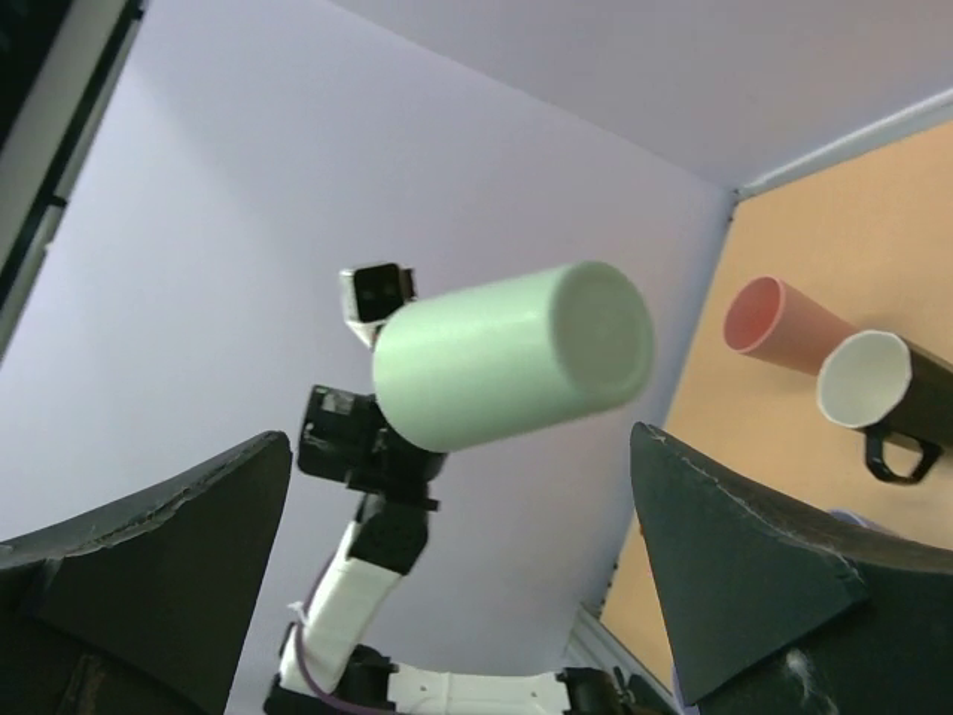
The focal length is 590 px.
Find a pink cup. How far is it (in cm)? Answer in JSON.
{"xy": [776, 326], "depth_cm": 56.9}
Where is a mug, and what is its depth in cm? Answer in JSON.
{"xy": [885, 388], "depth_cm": 47.8}
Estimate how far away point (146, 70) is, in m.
0.790
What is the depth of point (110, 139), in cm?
78.3
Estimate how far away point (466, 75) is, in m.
0.879
